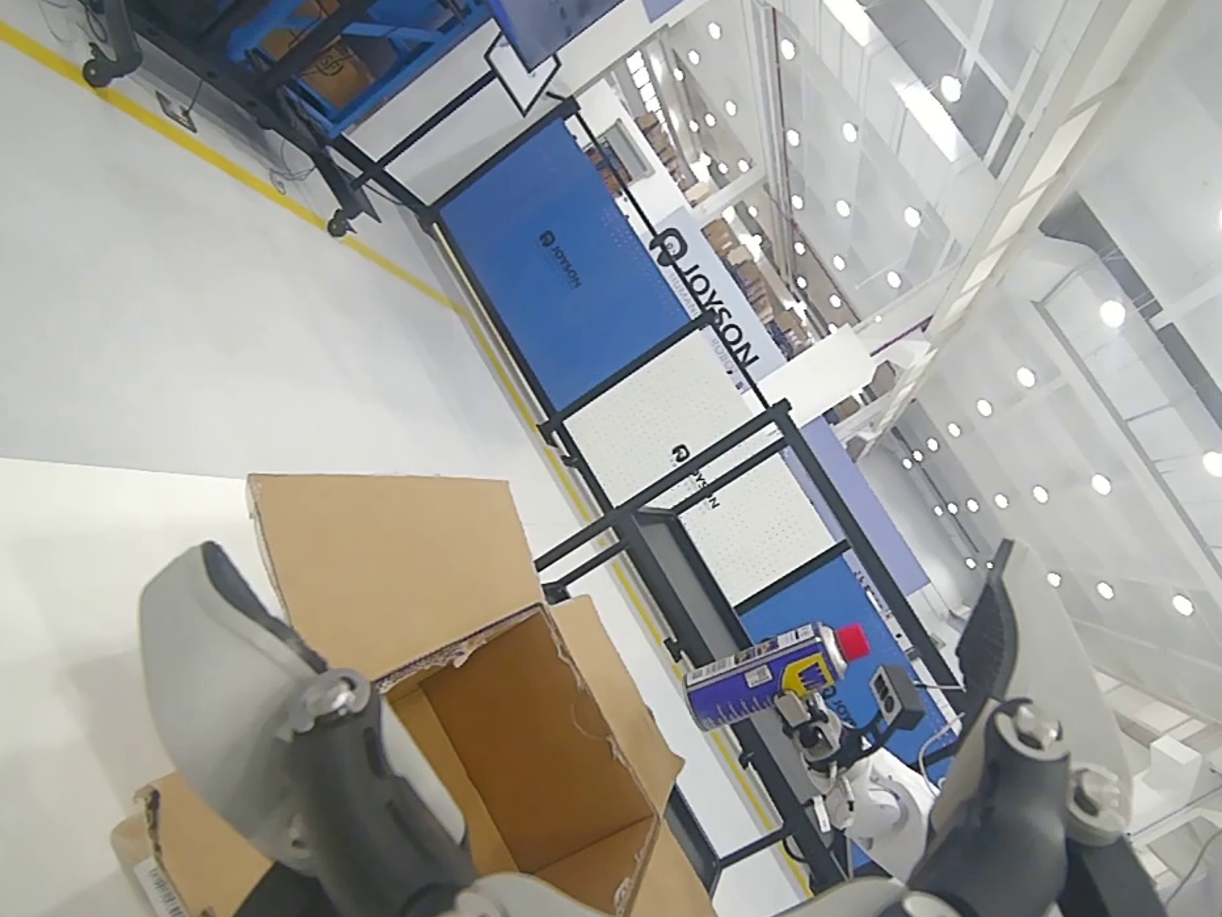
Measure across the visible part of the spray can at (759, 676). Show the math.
True size ≈ 19.1 cm
Endpoints: (689, 701), (866, 639)
Size in pixels = √((866 − 689)² + (701 − 639)²) = 188 px
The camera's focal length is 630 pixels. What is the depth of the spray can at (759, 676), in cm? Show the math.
Depth = focal length × true size ÷ size in pixels = 630 × 19.1 ÷ 188 = 64.0 cm
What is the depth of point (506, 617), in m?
0.505
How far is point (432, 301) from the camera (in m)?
3.049
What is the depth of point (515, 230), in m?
3.485
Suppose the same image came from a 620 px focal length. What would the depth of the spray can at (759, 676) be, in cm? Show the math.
Depth = focal length × true size ÷ size in pixels = 620 × 19.1 ÷ 188 = 63.0 cm
